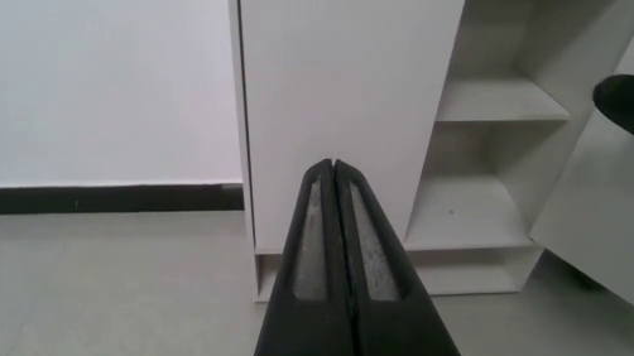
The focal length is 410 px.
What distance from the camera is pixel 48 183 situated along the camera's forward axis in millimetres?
570

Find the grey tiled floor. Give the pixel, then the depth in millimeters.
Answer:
[86, 301], 503 millimeters

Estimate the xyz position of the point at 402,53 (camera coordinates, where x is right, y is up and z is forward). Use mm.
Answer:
(68, 100, 337)

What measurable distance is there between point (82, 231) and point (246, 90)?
0.402 metres

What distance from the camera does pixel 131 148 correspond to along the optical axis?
0.556 metres

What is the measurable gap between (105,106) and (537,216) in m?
0.553

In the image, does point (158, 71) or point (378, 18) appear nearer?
point (378, 18)

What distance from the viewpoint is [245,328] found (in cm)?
49.3

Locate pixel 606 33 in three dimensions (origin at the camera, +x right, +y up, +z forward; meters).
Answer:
(0.272, 0.136, 0.400)

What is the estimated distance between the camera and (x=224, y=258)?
56.6cm

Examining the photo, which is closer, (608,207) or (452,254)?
(608,207)

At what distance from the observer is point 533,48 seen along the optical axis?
50.8cm

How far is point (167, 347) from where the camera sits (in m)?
0.466

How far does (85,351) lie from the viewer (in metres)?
0.455

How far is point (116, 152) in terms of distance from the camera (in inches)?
21.89

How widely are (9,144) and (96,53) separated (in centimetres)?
18.9

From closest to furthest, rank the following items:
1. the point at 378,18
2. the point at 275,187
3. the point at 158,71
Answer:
the point at 378,18 < the point at 275,187 < the point at 158,71

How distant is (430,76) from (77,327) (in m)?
0.484
